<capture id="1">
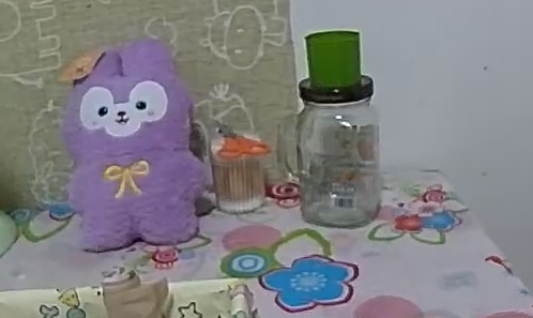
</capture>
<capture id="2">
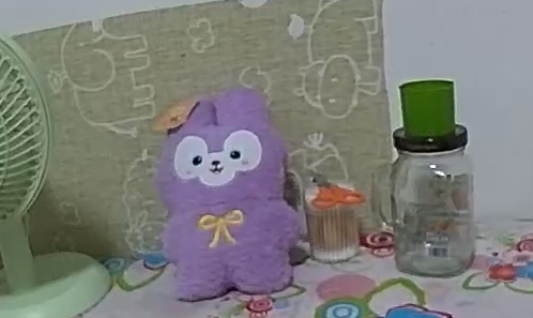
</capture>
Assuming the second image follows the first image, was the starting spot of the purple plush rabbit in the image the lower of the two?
No.
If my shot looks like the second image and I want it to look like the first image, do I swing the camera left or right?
Right.
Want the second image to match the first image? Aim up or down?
Down.
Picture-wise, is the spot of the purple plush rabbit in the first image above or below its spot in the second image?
Above.
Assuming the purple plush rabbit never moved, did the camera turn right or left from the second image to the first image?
Right.
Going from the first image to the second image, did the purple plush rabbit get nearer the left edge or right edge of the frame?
Right edge.
